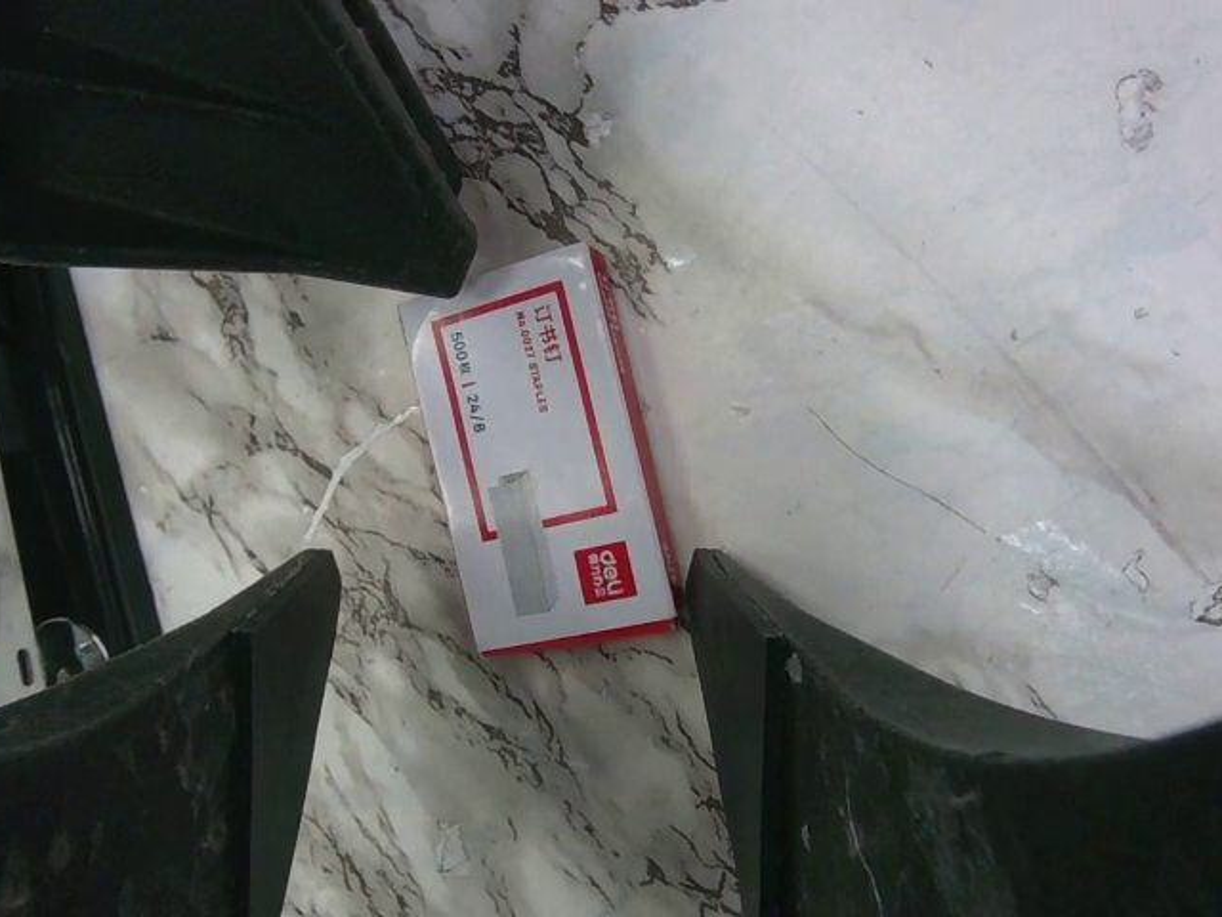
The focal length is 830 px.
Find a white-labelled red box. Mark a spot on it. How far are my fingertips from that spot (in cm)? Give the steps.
Where the fingertips would meet: pixel (516, 569), depth ≈ 14.9 cm
White-labelled red box: pixel (531, 405), depth ≈ 15.3 cm
Ahead = object depth − fingertip depth = 15.3 − 14.9 = 0.4 cm
Right of the fingertips ≈ 0.3 cm
Down from the fingertips ≈ -2.9 cm
Distance = √(ahead² + right² + down²) = √(0.4² + 0.3² + (-2.9)²) = 2.9 cm
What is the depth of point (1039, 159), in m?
0.13
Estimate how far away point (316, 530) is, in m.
0.18
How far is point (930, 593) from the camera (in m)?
0.14
